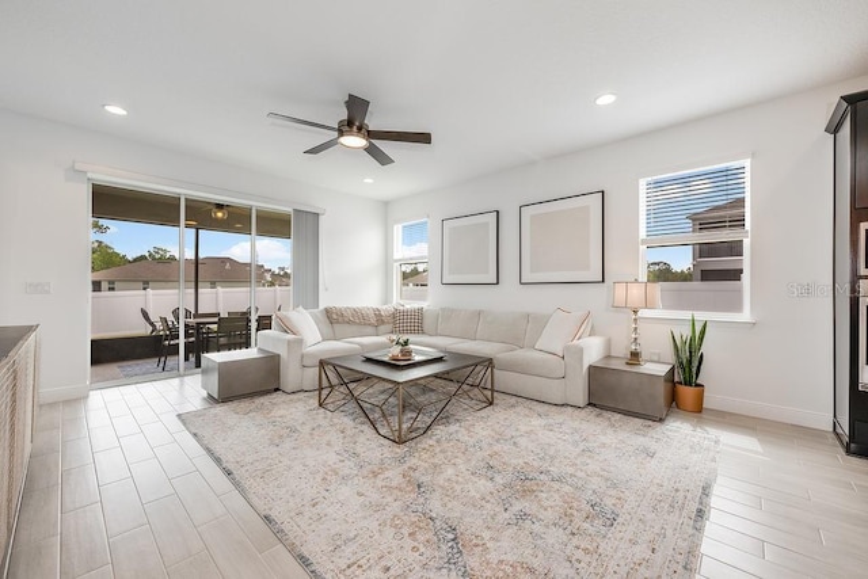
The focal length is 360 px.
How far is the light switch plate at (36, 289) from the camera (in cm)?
356.8
